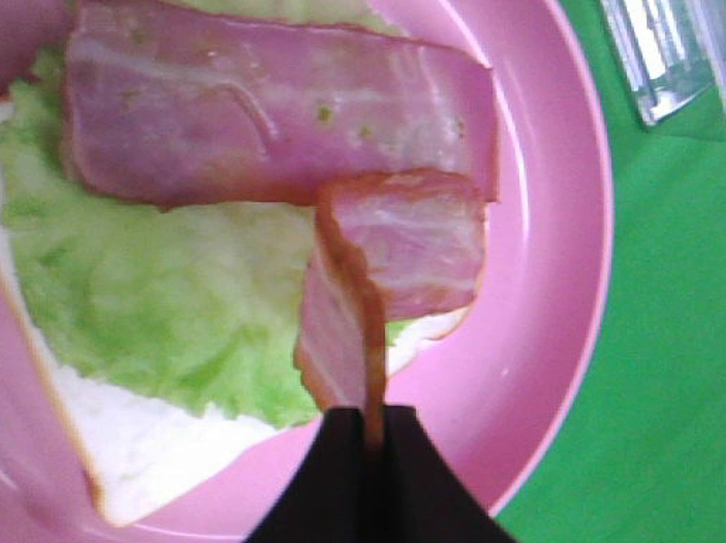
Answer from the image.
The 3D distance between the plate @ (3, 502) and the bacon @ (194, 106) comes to 10.4 cm.
